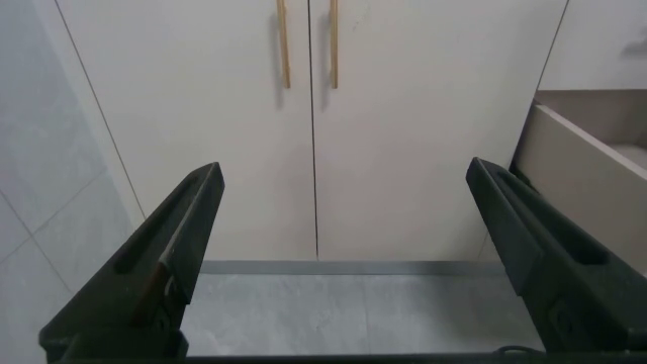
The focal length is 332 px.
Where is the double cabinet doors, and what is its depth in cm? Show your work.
Location: (404, 120)
Opposite edges: (110, 130), (521, 130)
Span in pixels = 521 - 110 = 411 px
Actual span: about 74.1 cm
Depth = focal length * actual span / span in pixels = 332 * 74.1 / 411 = 59.9 cm
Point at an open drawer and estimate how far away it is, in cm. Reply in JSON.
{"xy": [586, 152], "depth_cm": 47.7}
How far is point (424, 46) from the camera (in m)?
0.51
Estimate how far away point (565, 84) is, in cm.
55.1
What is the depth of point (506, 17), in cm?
49.0
